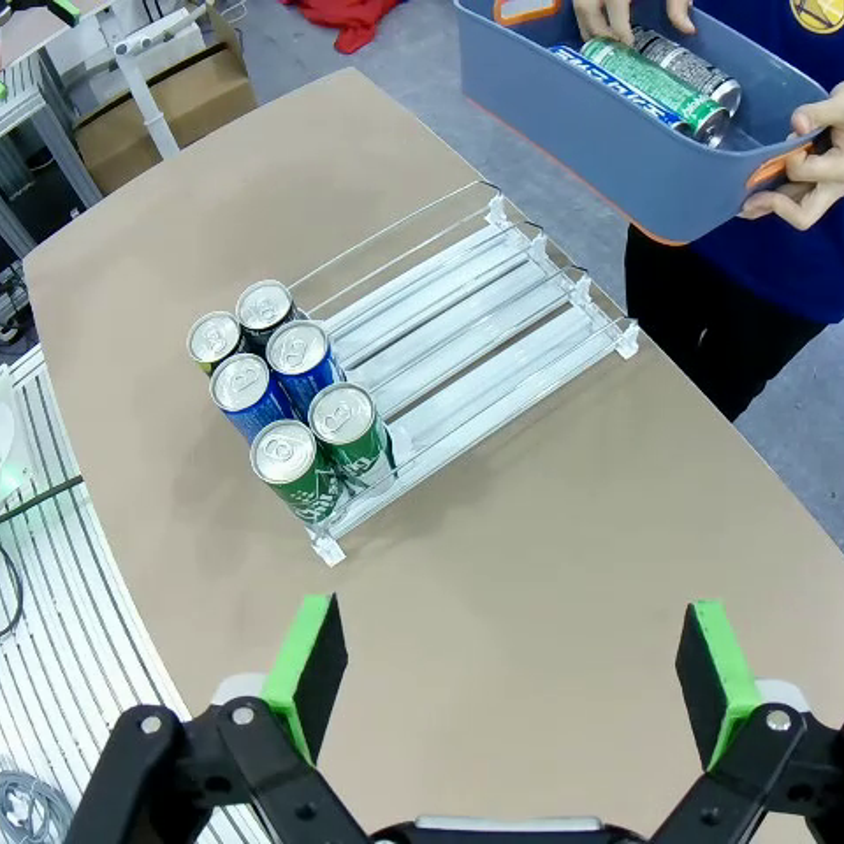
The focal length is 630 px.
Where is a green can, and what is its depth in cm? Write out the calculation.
Position in the image: (287, 461)
Edges: (276, 492), (320, 448)
Size in the image = √((320 - 276)² + (492 - 448)²) = 62 px
Real size ≈ 4.7 cm
Depth = focal length · real size / size in the image = 630 · 4.7 / 62 = 47.8 cm
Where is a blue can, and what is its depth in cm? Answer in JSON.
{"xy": [248, 394], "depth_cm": 47.2}
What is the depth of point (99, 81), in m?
1.70
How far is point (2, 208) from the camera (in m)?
1.36
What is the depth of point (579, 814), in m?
0.47
